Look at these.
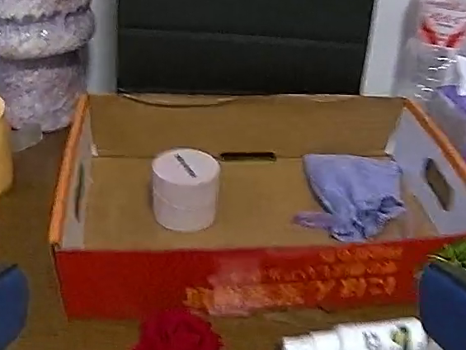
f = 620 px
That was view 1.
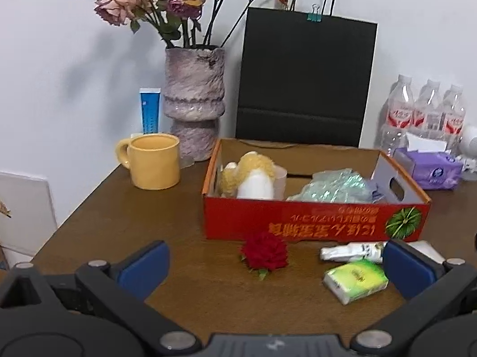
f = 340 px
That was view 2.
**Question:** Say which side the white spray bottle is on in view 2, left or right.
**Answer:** right

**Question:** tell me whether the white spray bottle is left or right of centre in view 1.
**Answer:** right

